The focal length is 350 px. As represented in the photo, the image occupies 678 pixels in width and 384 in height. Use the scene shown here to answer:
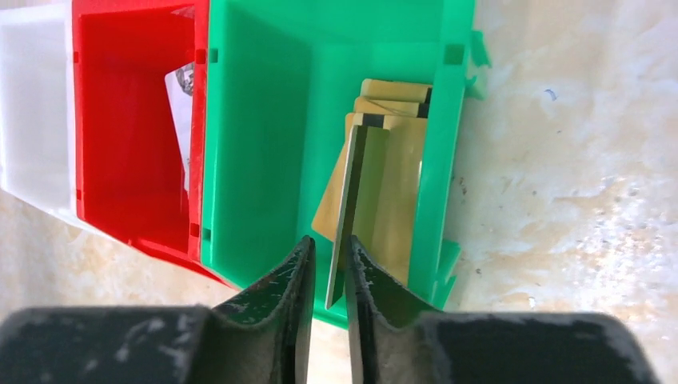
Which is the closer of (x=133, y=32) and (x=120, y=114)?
(x=133, y=32)

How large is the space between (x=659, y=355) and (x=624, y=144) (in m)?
0.101

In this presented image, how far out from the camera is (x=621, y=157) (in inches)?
6.30

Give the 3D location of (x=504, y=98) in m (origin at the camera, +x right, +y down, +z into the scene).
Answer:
(0.086, -0.050, 0.180)

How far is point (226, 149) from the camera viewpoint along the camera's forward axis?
172 mm

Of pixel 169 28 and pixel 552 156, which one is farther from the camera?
pixel 169 28

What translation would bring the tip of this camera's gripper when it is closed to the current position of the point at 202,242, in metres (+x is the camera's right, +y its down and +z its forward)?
(-0.067, 0.005, 0.030)

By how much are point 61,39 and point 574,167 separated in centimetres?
37.1

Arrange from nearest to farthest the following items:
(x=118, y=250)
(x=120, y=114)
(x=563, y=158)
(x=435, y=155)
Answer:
(x=435, y=155), (x=563, y=158), (x=120, y=114), (x=118, y=250)

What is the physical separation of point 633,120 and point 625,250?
2.42 inches

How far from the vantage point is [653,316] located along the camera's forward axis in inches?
6.36

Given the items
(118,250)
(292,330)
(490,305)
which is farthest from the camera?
(118,250)

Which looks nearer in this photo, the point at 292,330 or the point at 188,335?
the point at 188,335

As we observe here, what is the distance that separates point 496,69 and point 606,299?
0.421ft

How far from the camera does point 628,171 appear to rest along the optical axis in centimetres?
15.9

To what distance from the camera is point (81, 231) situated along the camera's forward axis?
38.8 centimetres

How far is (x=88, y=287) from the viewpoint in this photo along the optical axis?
0.393 meters

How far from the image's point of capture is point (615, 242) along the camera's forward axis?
0.165 metres

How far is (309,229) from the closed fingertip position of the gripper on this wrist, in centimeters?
8.7

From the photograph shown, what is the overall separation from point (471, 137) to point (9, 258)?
625 millimetres

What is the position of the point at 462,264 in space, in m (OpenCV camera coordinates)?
(0.071, 0.040, 0.198)

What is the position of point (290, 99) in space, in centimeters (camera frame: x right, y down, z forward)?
(-2.9, -5.7, 20.9)

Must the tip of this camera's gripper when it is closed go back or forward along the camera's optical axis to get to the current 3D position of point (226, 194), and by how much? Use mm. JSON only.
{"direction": "forward", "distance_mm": 29}

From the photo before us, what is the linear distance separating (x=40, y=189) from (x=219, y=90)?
256 millimetres

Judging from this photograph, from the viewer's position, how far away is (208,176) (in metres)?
0.173

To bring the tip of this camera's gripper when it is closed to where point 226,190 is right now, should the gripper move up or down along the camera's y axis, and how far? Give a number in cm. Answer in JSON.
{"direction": "up", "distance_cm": 2.3}

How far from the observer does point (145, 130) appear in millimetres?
257
